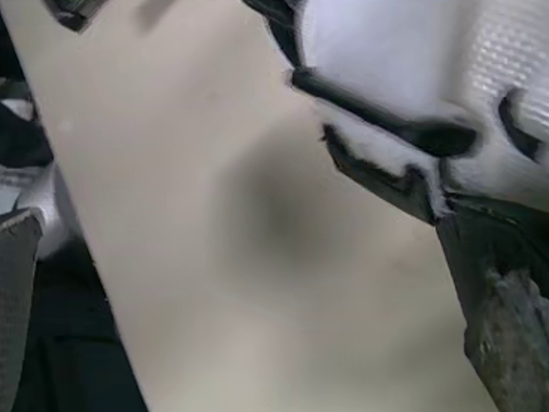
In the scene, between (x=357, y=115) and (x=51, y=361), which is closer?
(x=357, y=115)

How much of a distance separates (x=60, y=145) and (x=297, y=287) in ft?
0.393

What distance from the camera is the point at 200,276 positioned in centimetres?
17.5

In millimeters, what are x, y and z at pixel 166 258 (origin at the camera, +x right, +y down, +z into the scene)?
(-34, 17, 183)

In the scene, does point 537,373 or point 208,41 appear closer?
point 537,373

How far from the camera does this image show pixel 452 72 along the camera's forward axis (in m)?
0.083

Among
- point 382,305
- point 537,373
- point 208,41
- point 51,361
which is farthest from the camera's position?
point 51,361

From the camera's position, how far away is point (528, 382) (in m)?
0.079

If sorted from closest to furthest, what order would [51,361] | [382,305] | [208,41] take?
[382,305]
[208,41]
[51,361]

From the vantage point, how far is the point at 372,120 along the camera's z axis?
0.092 m

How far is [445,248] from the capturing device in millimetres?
103

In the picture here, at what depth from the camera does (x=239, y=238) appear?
171 mm

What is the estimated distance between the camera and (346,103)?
0.308ft

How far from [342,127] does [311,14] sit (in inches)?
0.76

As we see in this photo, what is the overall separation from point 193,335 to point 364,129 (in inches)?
3.89

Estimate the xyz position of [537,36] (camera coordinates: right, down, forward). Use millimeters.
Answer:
(32, -21, 75)

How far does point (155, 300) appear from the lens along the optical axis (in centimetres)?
18.1

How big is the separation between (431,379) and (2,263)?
0.096 m

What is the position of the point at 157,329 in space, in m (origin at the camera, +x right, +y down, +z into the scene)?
(-0.036, 0.038, 0.178)

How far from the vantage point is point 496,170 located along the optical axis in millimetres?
84

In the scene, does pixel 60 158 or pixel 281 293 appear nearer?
pixel 281 293

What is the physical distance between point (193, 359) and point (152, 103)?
89 mm

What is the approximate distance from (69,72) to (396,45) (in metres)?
0.179
